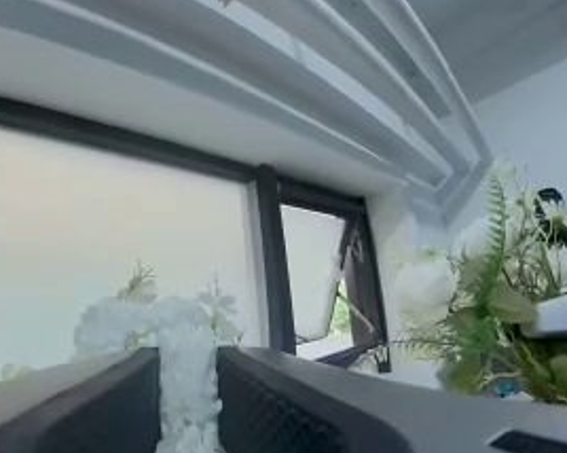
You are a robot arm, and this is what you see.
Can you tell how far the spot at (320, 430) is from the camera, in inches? I'd say 2.9in.
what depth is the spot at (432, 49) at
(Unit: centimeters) Around 107.1cm.
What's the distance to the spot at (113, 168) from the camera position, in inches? Estimated at 34.1in.
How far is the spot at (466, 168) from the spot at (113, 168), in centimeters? I get 233.9cm.
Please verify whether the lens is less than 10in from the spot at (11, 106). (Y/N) N.
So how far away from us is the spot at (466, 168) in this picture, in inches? Looks like 90.0in.
